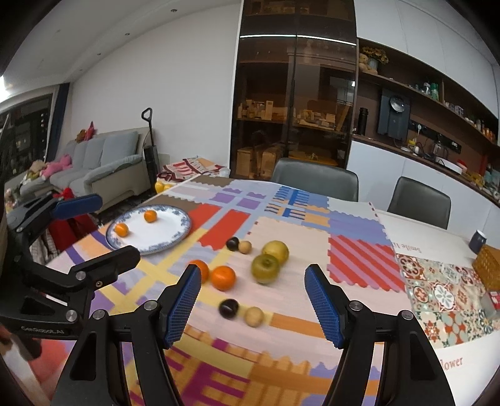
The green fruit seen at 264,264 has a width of 4.5 centimeters.
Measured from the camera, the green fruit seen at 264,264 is 29.8 centimeters away.
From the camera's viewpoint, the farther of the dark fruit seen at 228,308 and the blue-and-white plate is the blue-and-white plate.
